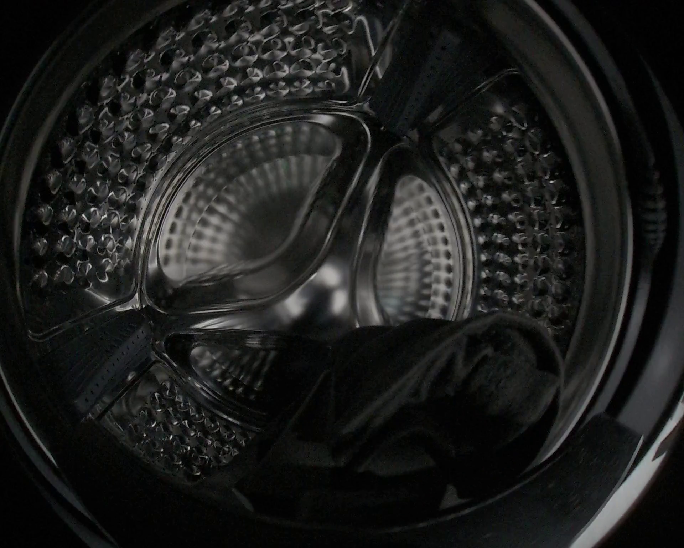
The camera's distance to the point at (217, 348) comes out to 217 mm.
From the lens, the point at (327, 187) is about 205 mm away.
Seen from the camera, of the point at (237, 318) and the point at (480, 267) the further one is the point at (480, 267).
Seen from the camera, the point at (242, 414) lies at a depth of 236 mm.
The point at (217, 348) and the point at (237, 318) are 72 mm apart.
